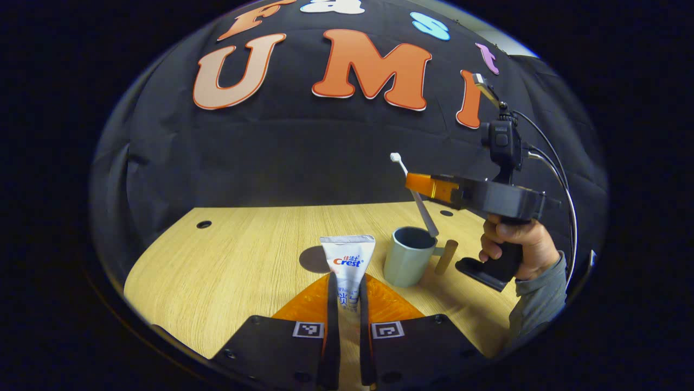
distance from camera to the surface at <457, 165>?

654 mm

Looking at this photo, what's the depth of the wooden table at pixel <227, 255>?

296 mm

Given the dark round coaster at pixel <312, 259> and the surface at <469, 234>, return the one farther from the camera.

The surface at <469, 234>

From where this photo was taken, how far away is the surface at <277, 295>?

230 mm

